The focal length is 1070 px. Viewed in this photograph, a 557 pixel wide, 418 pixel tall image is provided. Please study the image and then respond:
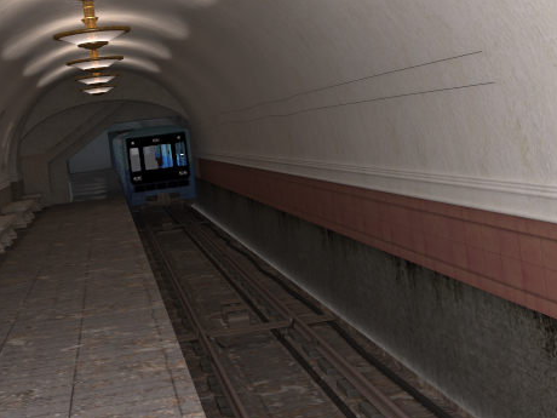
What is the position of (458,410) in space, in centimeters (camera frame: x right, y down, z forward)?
(165, 184, 1018)

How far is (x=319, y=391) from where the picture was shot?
39.3ft

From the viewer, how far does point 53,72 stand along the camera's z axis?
88.7 ft

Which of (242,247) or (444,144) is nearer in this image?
(444,144)

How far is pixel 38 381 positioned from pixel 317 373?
173 inches

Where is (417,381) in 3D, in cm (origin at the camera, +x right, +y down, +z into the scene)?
(144, 178, 1148)

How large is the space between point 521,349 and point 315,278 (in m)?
8.46

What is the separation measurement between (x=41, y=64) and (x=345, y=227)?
39.4ft

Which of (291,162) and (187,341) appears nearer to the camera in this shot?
(187,341)

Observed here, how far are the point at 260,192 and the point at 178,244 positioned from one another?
27.8ft

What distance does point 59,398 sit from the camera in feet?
26.5

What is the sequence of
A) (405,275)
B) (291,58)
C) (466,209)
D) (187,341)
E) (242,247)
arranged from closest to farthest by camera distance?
1. (466,209)
2. (405,275)
3. (291,58)
4. (187,341)
5. (242,247)

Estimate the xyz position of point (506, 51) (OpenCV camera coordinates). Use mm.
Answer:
(1517, -1050, 7201)

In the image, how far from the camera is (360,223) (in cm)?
1290

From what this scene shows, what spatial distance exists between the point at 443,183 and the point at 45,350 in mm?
3957

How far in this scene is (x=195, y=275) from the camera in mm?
22375

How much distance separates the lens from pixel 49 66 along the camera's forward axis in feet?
81.2

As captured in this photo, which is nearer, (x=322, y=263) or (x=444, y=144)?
(x=444, y=144)

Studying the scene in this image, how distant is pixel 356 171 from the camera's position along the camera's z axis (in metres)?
12.6

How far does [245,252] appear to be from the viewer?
23688mm

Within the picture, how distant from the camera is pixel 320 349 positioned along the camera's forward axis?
13025mm

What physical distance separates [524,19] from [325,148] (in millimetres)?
7576

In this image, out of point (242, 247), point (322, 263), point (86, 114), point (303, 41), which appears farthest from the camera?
point (86, 114)
